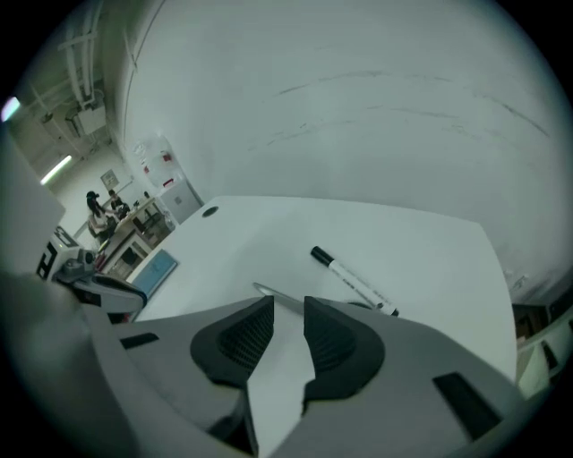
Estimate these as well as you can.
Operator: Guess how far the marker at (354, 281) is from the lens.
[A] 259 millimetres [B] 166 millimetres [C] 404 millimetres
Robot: B
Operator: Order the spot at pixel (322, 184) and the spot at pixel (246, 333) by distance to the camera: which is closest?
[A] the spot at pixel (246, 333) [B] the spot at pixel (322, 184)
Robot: A
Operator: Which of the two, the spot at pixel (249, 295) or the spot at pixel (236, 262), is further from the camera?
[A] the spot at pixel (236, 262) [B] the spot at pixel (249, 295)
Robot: A
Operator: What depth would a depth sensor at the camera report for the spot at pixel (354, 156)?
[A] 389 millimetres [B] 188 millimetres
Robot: A
